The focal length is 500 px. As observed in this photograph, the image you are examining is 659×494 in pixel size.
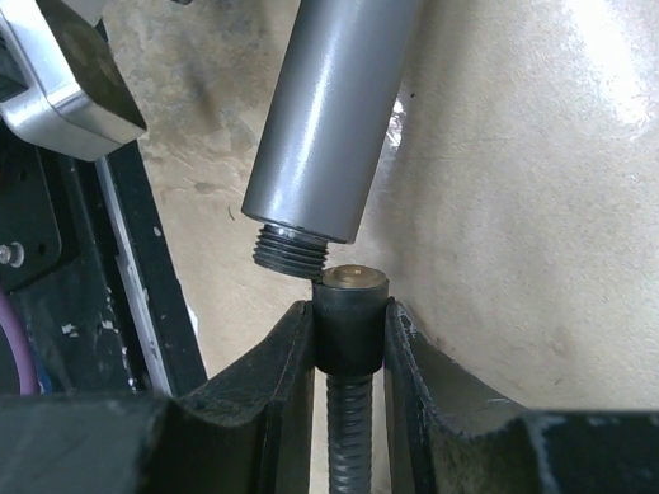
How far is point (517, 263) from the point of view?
15.7 cm

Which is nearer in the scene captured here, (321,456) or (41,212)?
(321,456)

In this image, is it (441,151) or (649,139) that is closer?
(649,139)

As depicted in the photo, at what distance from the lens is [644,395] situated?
13.9 centimetres

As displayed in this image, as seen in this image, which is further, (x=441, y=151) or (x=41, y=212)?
(x=41, y=212)

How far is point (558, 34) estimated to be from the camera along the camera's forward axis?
15.0 cm

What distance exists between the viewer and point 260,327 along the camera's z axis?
20.5 centimetres

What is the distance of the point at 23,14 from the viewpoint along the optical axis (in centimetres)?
13.4

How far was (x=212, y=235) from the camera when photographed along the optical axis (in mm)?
217

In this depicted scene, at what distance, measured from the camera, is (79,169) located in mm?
257

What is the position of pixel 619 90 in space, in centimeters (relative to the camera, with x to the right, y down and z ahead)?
(8.5, -4.6, 14.2)

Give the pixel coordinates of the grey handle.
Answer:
(333, 92)

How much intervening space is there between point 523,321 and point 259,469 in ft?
0.390

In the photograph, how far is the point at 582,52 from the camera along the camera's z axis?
0.147m

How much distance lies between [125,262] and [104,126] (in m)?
0.121

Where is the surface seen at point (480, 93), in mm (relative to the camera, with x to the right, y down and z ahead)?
(50, -50, 162)

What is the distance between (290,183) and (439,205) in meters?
0.064

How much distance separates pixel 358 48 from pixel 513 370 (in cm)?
10.8
